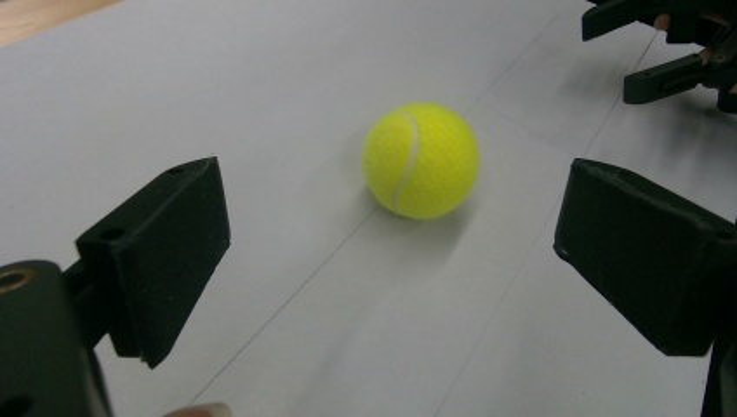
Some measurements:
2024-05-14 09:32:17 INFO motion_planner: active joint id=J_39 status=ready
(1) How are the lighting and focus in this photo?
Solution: The lighting is soft and a little dim, and the image is slightly soft but clear enough to see the main objects.
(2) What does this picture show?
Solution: A yellow-green tennis ball sits on a pale surface between the dark jaws of a gripper, with part of another dark gripper at the upper right.
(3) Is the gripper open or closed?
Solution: It is open.
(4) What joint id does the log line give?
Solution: J_39
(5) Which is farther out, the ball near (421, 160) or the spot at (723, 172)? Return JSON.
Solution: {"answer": "spot at (723, 172)"}
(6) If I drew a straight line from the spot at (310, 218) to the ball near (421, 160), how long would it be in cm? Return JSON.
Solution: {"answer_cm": 7.9}
